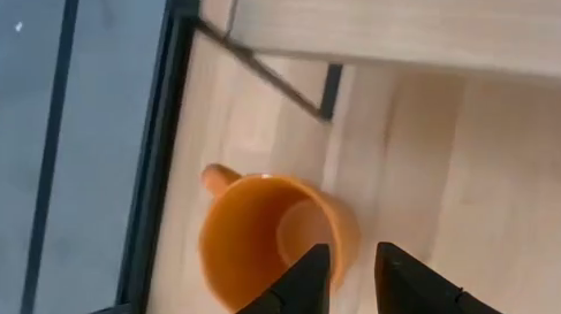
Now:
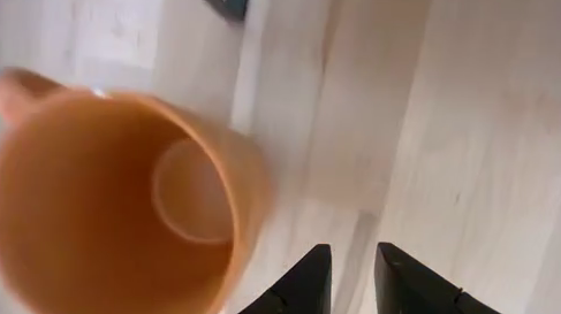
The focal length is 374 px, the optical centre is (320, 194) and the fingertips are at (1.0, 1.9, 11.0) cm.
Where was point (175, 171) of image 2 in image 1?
[293, 223]
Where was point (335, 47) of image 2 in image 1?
[393, 136]
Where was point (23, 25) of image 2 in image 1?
[198, 130]
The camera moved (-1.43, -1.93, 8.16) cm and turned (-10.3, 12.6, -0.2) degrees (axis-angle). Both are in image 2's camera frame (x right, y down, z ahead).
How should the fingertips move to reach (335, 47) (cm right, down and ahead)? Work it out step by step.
Same point in image 1: (393, 136)
Lens distortion: small
With the camera's turn undone = (393, 136) rotated by (10.3, -12.6, 0.2) degrees = (311, 66)
Disparity in x = 311 − 335 = -24 px
Pixels from centre = 311 − 320 = -9 px
Depth = (focal length × move right − pixels from centre × move ahead) ÷ disparity = (374 × (-1.43) − (-9) × 8.16) ÷ (-24) = (-534.82 − (-73.44)) ÷ (-24) = -461.38 ÷ (-24) = 19.2 cm
Right of the camera = (x − centre x) × depth ÷ focal length = (335 − 320) × 19.2 ÷ 374 = 0.8 cm
Down from the camera = (y − centre y) × depth ÷ focal length = (47 − 194) × 19.2 ÷ 374 = -7.5 cm
Offset = (right, down, depth) − fingertips = (0.8, -7.5, 19.2) − (1.0, 1.9, 11.0) = (-0.2, -9.4, 8.2) cm
Between the fingers? no
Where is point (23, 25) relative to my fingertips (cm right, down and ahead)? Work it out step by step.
Same point in image 1: (198, 130)
Lens distortion: small
With the camera's turn undone = (198, 130) rotated by (10.3, -12.6, 0.2) degrees = (89, 46)
Disparity in x = 89 − 23 = 66 px
Pixels from centre = 89 − 320 = -231 px
Depth = (focal length × move right − pixels from centre × move ahead) ÷ disparity = (374 × (-1.43) − (-231) × 8.16) ÷ 66 = (-534.82 − (-1884.96)) ÷ 66 = 1350.14 ÷ 66 = 20.5 cm
Right of the camera ≈ -16.5 cm
Down from the camera ≈ -9.4 cm
Offset = (right, down, depth) − fingertips = (-16.5, -9.4, 20.5) − (1.0, 1.9, 11.0) = (-17.5, -11.3, 9.5) cm
Between the fingers? no
